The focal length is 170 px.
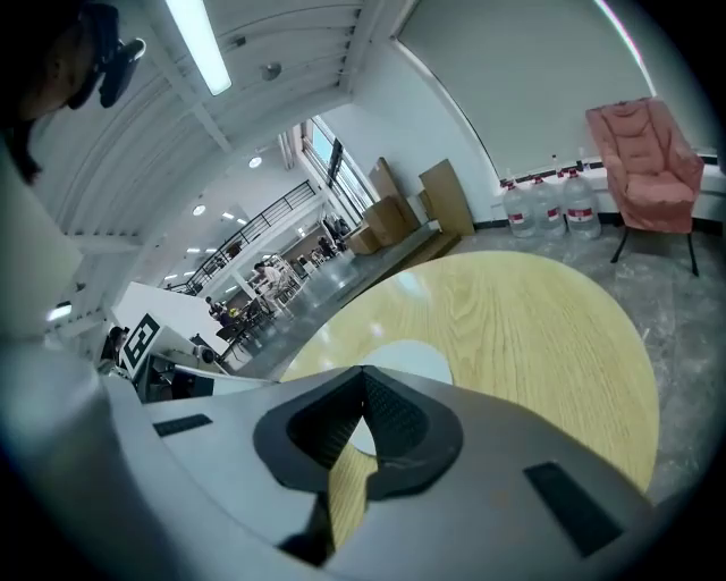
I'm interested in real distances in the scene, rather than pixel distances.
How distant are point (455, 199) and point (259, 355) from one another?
3.561 metres

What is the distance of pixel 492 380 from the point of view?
0.431 feet

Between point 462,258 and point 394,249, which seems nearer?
point 462,258

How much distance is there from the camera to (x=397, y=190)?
2.413m

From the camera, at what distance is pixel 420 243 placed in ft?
7.624

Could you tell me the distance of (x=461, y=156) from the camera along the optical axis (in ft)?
4.783

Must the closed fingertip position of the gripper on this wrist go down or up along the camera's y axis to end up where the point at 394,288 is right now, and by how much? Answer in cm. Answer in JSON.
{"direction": "up", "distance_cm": 4.4}

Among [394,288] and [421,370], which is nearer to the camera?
[421,370]

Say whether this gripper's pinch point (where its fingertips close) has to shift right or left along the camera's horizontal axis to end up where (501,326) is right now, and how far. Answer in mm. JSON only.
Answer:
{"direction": "right", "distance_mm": 175}

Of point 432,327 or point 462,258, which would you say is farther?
point 462,258

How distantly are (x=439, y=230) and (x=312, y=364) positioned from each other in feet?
8.620

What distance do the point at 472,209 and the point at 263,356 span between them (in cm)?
357.9

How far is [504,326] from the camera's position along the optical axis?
0.556 ft

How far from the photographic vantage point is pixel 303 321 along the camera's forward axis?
2.360 m

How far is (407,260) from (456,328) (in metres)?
2.177

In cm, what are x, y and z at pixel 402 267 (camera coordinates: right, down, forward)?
(52.5, -24.3, 227.2)

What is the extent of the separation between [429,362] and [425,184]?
2.616m

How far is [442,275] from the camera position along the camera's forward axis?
0.340m

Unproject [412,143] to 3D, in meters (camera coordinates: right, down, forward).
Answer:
(0.647, -1.872, 1.835)

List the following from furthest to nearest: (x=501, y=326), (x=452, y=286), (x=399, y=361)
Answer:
(x=452, y=286), (x=399, y=361), (x=501, y=326)

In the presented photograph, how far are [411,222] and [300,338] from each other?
8.200 ft

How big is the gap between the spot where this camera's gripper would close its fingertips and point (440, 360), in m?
0.138

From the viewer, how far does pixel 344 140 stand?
9.366 feet

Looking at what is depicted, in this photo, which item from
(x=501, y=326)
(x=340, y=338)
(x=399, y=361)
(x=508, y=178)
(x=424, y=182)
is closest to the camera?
(x=501, y=326)

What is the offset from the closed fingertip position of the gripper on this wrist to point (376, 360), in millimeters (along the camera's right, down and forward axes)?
(27, 65, 148)

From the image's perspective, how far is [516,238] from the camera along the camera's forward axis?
1.321 meters

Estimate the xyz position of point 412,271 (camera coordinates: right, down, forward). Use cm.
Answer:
(12.8, -3.5, 43.5)
